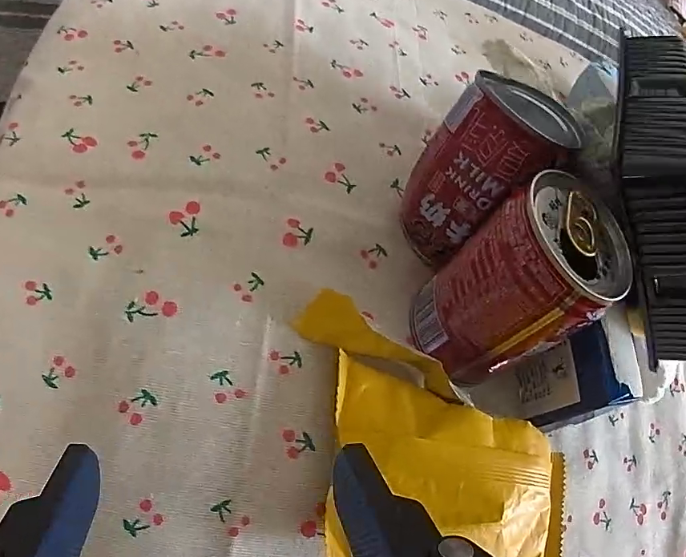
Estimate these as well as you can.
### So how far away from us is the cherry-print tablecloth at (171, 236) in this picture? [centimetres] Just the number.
18.7

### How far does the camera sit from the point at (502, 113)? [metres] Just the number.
0.167

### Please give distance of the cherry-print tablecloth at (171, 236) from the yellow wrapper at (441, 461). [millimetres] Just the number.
133

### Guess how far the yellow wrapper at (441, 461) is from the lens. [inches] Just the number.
6.4

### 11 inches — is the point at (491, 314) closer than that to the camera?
Yes.

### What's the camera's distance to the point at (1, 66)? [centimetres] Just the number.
39.0

